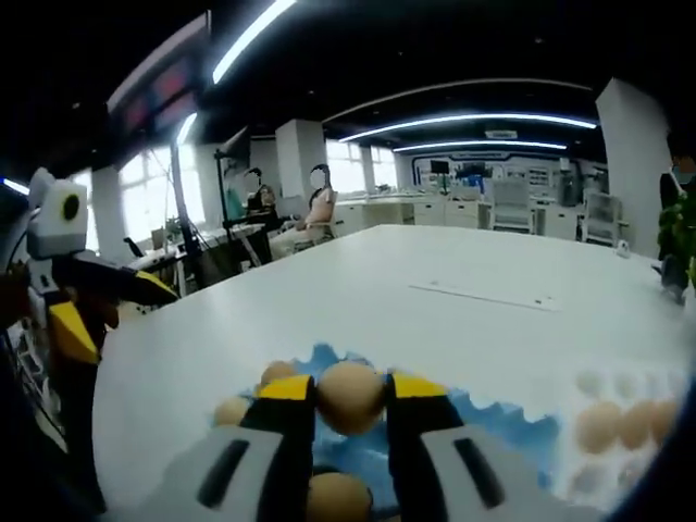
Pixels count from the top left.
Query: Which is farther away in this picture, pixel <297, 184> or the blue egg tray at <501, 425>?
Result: pixel <297, 184>
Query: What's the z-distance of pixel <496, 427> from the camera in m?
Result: 0.107 metres
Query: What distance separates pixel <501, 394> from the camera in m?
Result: 0.152 metres
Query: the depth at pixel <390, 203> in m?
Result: 3.154 metres
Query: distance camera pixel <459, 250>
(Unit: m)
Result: 0.572 metres
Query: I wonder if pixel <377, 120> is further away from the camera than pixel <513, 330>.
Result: yes
